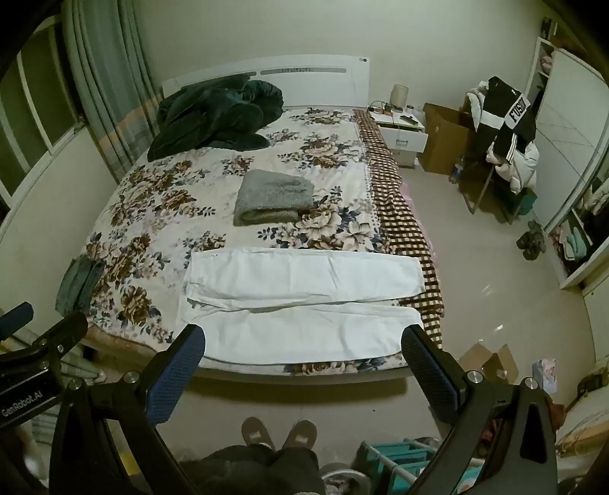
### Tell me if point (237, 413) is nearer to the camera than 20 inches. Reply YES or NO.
NO.

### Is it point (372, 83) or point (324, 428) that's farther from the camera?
Point (372, 83).

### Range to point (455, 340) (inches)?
About 44.0 inches.

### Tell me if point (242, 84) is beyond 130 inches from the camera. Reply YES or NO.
NO.

